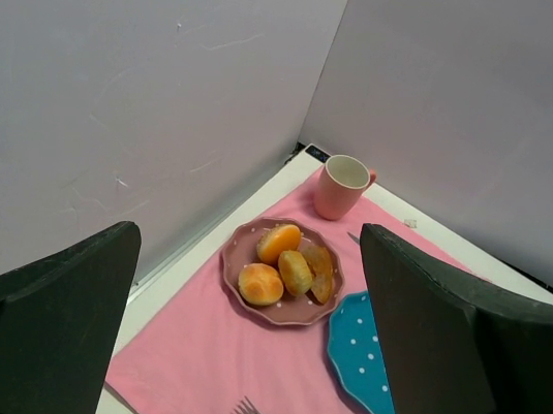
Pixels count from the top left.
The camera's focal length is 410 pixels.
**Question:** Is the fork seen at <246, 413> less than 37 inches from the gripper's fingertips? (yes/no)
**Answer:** yes

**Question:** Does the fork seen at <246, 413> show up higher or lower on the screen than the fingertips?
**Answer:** lower

